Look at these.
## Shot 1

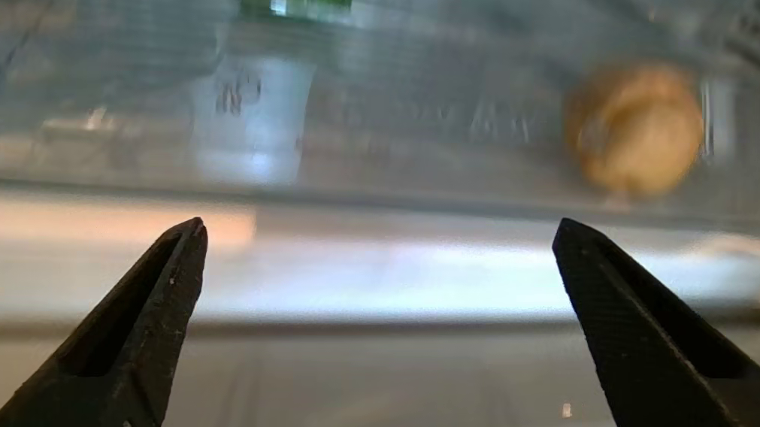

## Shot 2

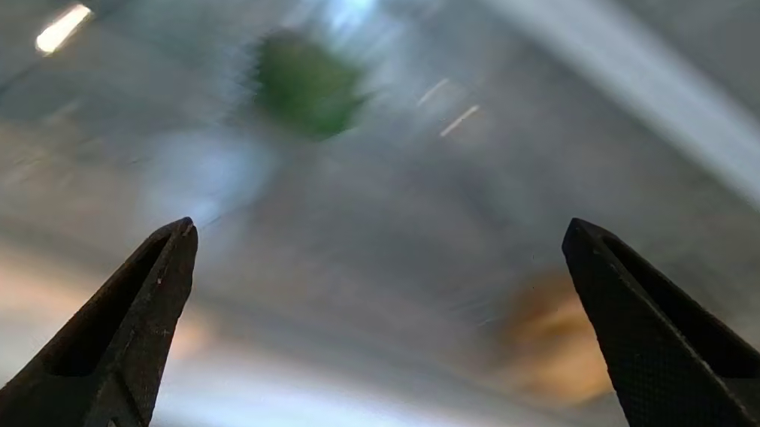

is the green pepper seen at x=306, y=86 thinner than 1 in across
no
